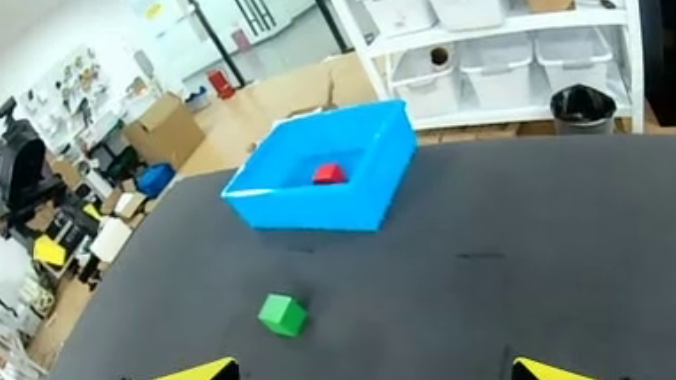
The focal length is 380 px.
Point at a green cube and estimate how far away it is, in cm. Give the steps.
Pixel: (284, 315)
Edge pixels: (263, 304), (303, 324)
Size in pixels = √((303 − 263)² + (324 − 304)²) = 45 px
True size ≈ 4.5 cm
Distance from the camera = focal length × true size ÷ size in pixels = 380 × 4.5 ÷ 45 = 38.0 cm
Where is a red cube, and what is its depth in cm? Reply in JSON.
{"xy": [328, 174], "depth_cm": 47.1}
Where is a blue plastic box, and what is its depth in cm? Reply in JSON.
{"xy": [338, 131], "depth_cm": 52.7}
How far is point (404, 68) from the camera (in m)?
1.631
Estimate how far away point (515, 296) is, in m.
0.297
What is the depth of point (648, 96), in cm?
132.8
